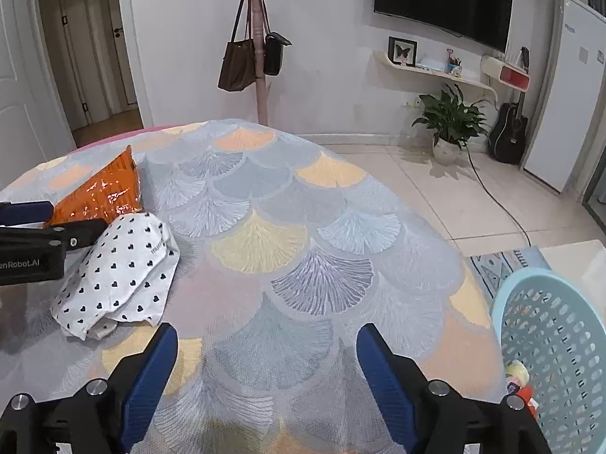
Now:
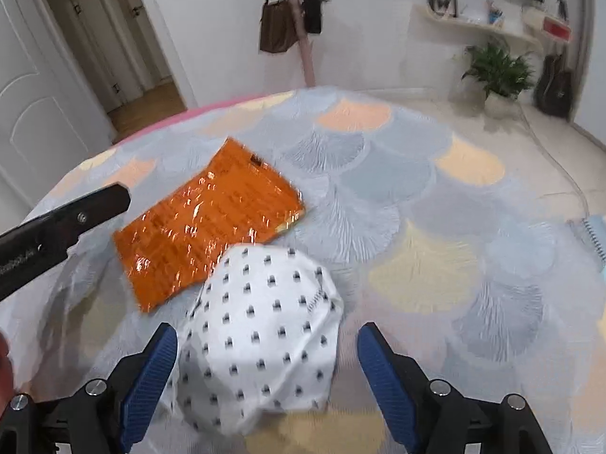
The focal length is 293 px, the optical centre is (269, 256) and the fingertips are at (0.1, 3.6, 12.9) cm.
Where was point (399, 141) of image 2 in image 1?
[272, 157]
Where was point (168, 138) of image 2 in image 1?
[107, 151]
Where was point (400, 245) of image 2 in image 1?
[241, 227]
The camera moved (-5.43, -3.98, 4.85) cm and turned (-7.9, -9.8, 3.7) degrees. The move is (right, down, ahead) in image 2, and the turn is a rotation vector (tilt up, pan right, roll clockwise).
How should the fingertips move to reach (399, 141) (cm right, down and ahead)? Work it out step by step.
Same point in image 1: (272, 157)
Lens distortion: too large to triangulate
Depth by eye ≈ 17.7 cm
Right of the camera ≈ 9.0 cm
Down from the camera ≈ -7.9 cm
Offset = (right, down, depth) − fingertips = (9.0, -7.9, 17.7) − (0.1, 3.6, 12.9) = (8.9, -11.5, 4.8) cm
Between the fingers? no
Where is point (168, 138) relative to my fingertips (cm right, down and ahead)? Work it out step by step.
Same point in image 1: (107, 151)
Lens distortion: too large to triangulate
Depth by eye ≈ 24.7 cm
Right of the camera ≈ -9.5 cm
Down from the camera ≈ -11.1 cm
Offset = (right, down, depth) − fingertips = (-9.5, -11.1, 24.7) − (0.1, 3.6, 12.9) = (-9.6, -14.7, 11.8) cm
Between the fingers? no
